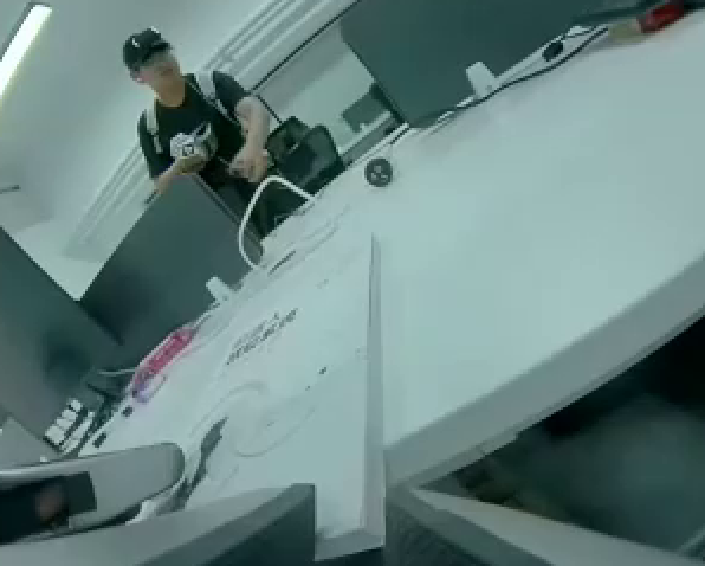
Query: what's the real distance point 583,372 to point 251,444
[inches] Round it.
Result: 6 inches.
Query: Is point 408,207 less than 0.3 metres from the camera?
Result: No.
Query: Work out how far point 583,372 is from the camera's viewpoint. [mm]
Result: 107 millimetres.
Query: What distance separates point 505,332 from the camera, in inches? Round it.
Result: 5 inches.
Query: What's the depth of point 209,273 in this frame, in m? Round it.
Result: 0.73 metres.
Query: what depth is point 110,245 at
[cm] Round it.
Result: 370 centimetres.
